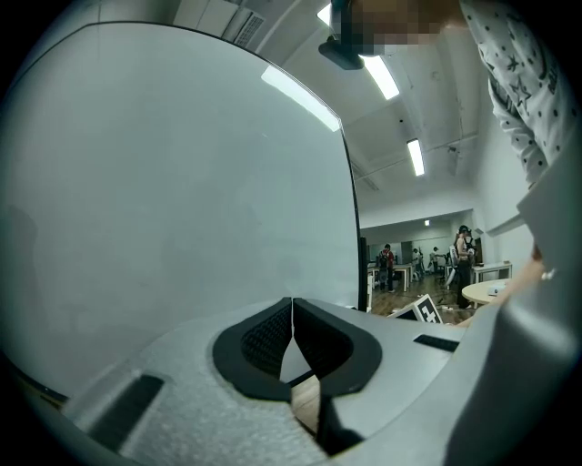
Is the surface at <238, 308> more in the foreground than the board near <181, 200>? No.
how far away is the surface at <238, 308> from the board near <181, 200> Roughly 0.160 m.
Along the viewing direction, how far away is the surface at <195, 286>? Roughly 0.140 m.
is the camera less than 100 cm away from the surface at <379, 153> No.
